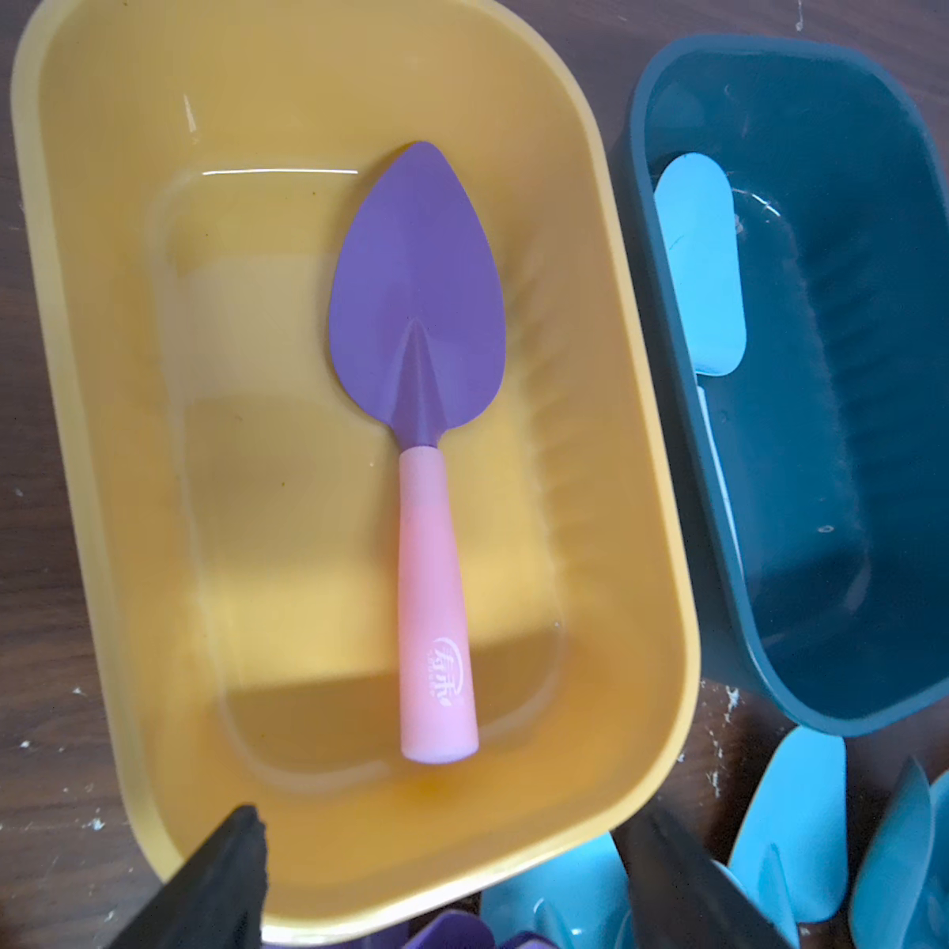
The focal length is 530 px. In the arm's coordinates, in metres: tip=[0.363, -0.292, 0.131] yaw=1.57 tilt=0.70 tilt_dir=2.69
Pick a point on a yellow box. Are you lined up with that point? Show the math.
Yellow box: pixel (79, 410)
Where the gripper would land, going straight down: (339, 686)
Error right in the picture ≈ -0.074 m
Error up in the picture ≈ 0.074 m
Picture right, in the arm's axes = (cos(yaw), sin(yaw)) = (cos(1.57), sin(1.57)) = (0.001, 1.000)
Picture up, in the arm's axes = (-sin(yaw), cos(yaw)) = (-1.000, 0.001)
Move = error right × picture right + error up × picture up = -0.074 × (0.001, 1.000) + 0.074 × (-1.000, 0.001) = (-0.074, -0.074) m
Target = tip + move = (0.363, -0.292) + (-0.074, -0.074) = (0.289, -0.366) m
Distance to move = √((-0.074)² + (-0.074)²) = 0.105 m
Lined up (within 0.02 m)? 0.105 ≥ 0.02, so no
